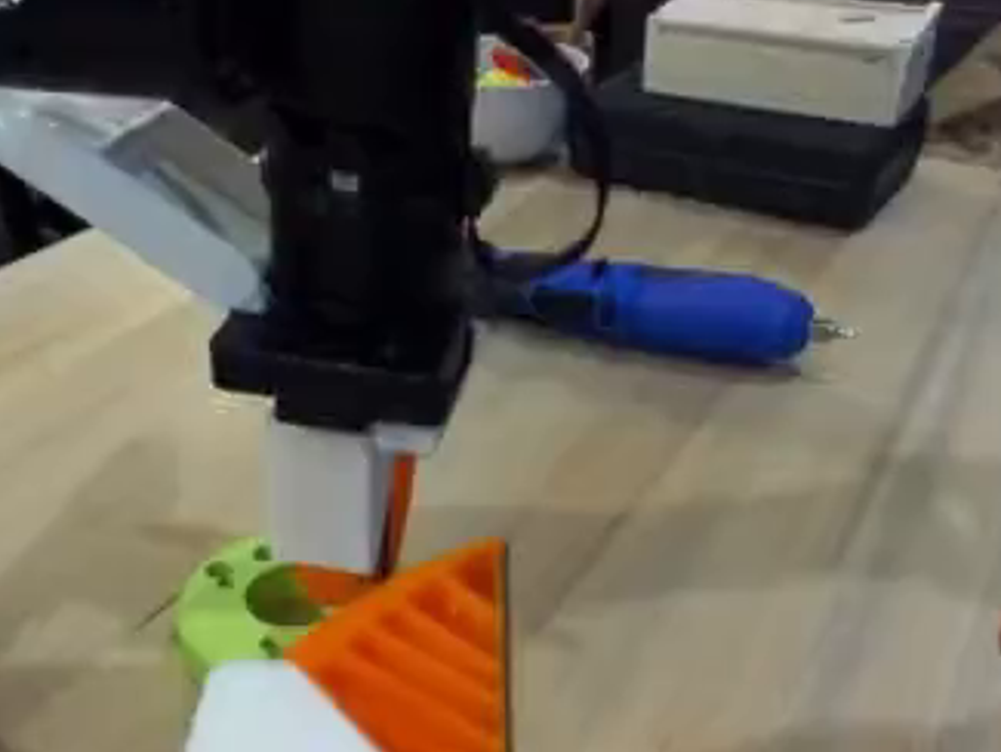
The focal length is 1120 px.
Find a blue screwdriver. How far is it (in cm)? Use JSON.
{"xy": [694, 312], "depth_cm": 59.6}
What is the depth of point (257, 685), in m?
0.15
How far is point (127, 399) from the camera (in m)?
0.58
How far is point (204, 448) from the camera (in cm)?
54.1
